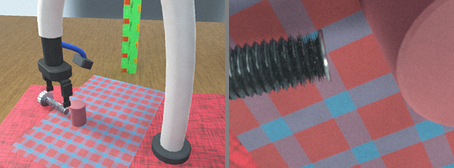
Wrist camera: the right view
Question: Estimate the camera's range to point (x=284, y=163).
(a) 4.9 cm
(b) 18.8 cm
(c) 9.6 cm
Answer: (b) 18.8 cm

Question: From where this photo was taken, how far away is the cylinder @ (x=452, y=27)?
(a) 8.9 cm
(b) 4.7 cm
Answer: (a) 8.9 cm

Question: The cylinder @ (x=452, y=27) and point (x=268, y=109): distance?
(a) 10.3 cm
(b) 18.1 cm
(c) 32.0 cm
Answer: (a) 10.3 cm

